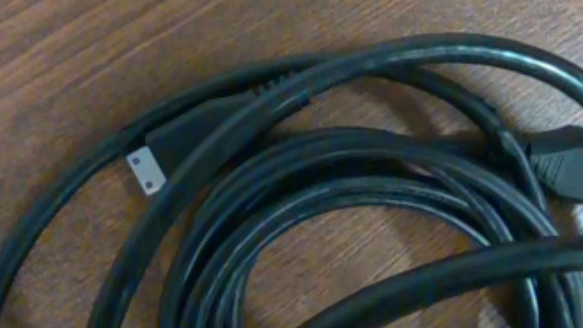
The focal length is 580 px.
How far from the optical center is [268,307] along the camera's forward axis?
0.492 ft

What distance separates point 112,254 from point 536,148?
0.11 metres

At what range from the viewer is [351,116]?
0.508 ft

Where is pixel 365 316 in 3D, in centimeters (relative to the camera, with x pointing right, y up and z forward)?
(1.3, -2.6, 9.7)

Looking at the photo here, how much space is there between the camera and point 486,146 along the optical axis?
0.502 feet

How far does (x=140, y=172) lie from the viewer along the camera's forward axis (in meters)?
0.14

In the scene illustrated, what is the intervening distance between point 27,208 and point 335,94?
7.9 centimetres

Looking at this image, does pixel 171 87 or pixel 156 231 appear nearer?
pixel 156 231

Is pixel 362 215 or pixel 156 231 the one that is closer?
pixel 156 231

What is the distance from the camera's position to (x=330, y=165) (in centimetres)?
13.9

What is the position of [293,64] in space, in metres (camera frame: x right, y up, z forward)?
(0.001, 0.025, 0.149)

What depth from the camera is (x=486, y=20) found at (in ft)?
0.53

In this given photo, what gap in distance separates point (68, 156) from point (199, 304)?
0.162 feet

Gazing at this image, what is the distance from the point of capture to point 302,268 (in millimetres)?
151

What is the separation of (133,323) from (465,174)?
0.09 metres

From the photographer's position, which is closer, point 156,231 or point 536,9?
point 156,231

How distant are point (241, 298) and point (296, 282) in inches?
0.66

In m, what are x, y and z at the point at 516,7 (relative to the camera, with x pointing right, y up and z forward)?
(0.066, 0.046, 0.161)

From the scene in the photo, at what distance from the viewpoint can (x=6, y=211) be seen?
0.481 feet

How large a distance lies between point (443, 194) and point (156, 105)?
7.4 cm

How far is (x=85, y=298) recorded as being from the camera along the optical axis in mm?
147
